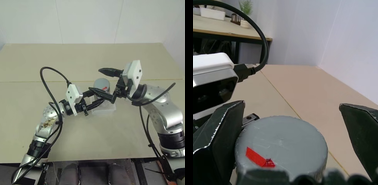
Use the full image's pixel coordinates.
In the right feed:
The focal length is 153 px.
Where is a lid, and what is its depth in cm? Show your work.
Position in the image: (280, 148)
Opposite edges: (237, 139), (327, 154)
Apparent size = sqrt((327 - 237)**2 + (154 - 139)**2) = 91 px
Physical size ~ 4.7 cm
Distance = focal length * physical size / apparent size = 153 * 4.7 / 91 = 7.9 cm
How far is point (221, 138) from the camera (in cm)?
6.3
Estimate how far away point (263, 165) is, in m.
0.070
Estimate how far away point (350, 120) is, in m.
0.087
